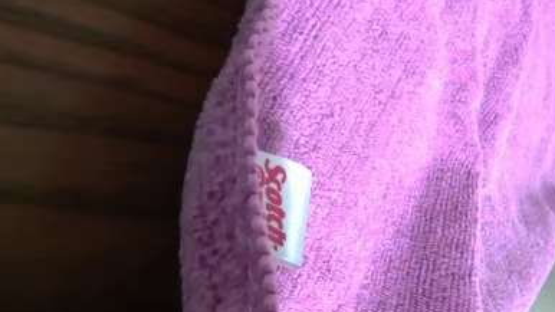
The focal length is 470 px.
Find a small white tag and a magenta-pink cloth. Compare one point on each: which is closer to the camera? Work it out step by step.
Small white tag: pixel (283, 173), depth ≈ 9.8 cm
Magenta-pink cloth: pixel (406, 78), depth ≈ 14.0 cm
Compare the depths: 9.8 < 14.0
Answer: small white tag
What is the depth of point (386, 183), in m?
0.14
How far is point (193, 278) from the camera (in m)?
0.08
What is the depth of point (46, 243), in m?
0.07
